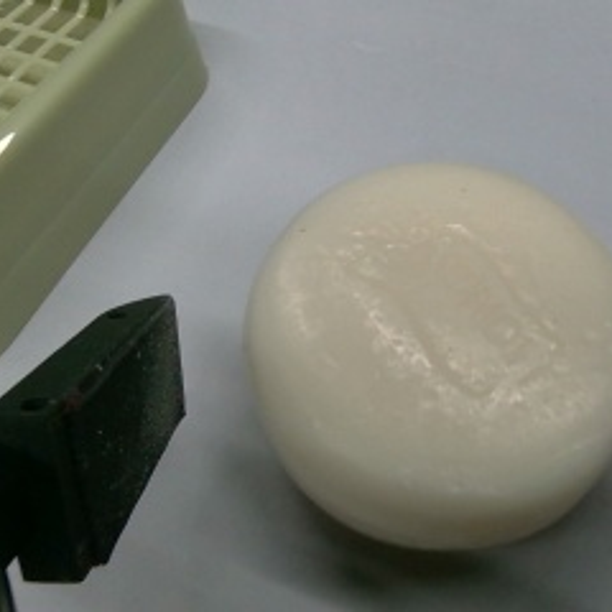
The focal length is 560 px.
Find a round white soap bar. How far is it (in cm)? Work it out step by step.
Position in the image: (444, 325)
Edges: (410, 167), (485, 544)
Size in the image = √((485 - 410)² + (544 - 167)²) = 384 px
True size ≈ 6.3 cm
Depth = focal length × true size / size in the image = 560 × 6.3 / 384 = 9.2 cm
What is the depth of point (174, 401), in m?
0.100
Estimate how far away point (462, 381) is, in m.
0.080
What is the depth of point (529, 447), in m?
0.076
